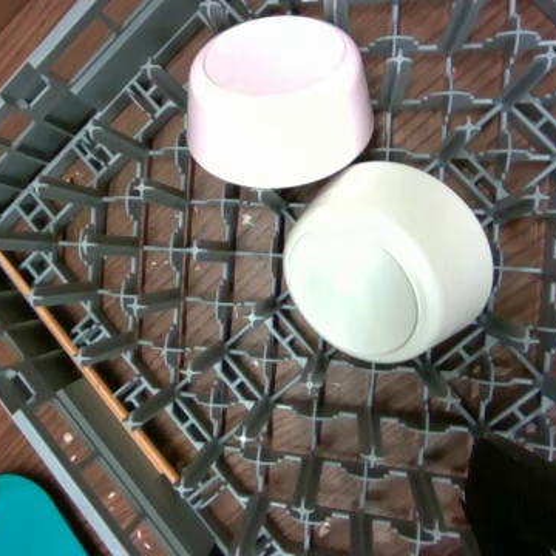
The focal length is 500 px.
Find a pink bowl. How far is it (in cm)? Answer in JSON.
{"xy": [281, 108], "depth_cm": 26.4}
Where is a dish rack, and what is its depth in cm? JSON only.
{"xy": [226, 439], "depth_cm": 38.8}
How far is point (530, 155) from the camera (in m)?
0.331
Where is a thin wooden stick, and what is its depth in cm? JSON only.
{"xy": [144, 439], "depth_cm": 38.6}
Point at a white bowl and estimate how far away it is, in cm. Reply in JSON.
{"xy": [388, 255], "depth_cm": 24.9}
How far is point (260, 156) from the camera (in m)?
0.279
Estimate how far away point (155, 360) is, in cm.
40.5
